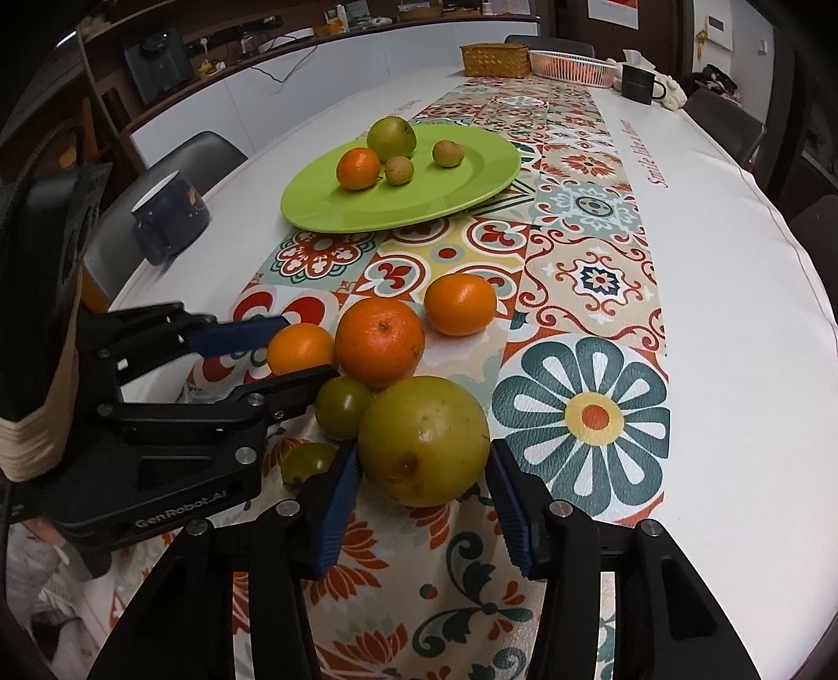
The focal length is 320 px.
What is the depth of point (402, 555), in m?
0.12
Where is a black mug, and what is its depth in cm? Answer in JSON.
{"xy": [173, 213], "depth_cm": 25.4}
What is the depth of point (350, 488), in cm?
10.0
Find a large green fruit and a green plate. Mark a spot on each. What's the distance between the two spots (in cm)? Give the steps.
Large green fruit: at (423, 438), depth ~ 9.7 cm
Green plate: at (315, 204), depth ~ 25.0 cm
Difference across the image ~ 18.8 cm
Depth difference = 25.0 - 9.7 = 15.3 cm
Straight-line distance = sqrt(difference across the image**2 + depth difference**2) = sqrt(18.8**2 + 15.3**2) = 24.2 cm
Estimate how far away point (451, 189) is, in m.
0.23
